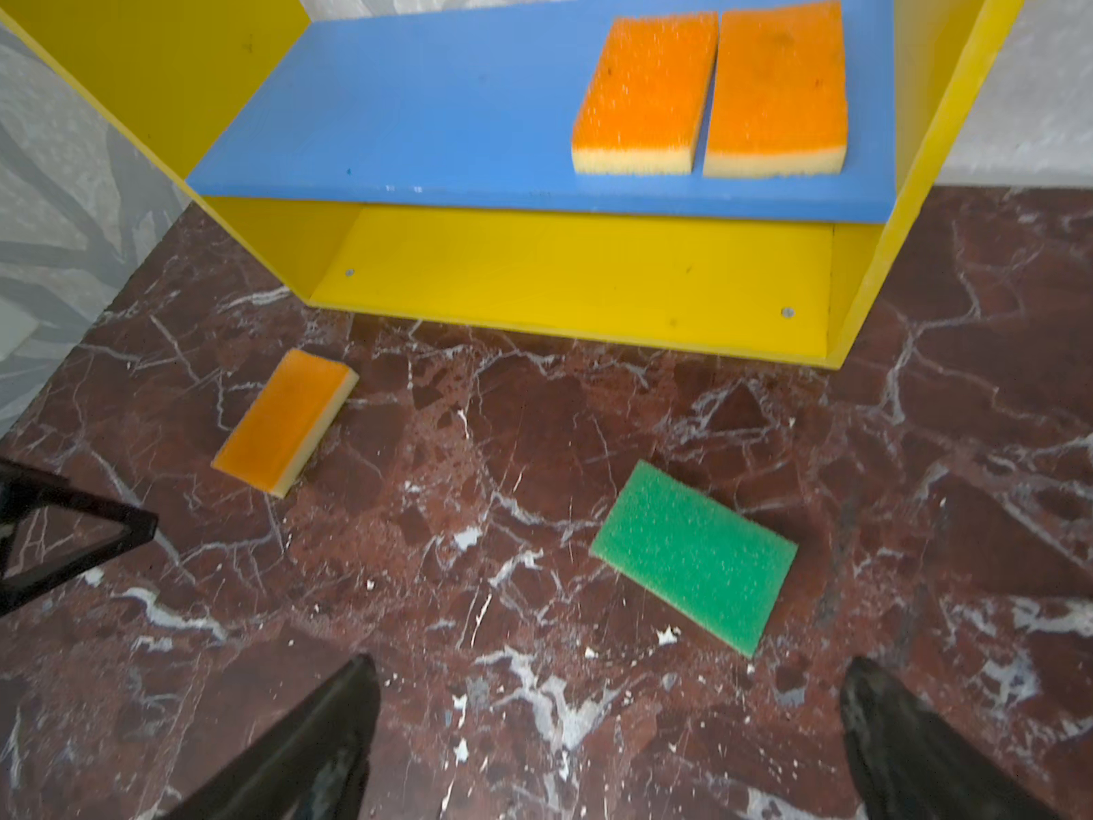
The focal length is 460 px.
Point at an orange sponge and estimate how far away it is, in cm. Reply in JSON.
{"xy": [641, 112], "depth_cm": 26.1}
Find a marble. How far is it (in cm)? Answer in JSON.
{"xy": [1019, 482], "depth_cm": 29.7}
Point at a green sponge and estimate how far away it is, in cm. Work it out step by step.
Location: (700, 556)
Edges: (611, 512), (774, 602)
Apparent size = sqrt((774 - 611)^2 + (602 - 512)^2) = 186 px
True size: about 11.2 cm
Distance = focal length * true size / apparent size = 460 * 11.2 / 186 = 27.7 cm
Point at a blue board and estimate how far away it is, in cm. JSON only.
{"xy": [413, 109], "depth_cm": 34.2}
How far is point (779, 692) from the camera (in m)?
0.27
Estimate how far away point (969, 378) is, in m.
0.33
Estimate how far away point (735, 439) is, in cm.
34.2
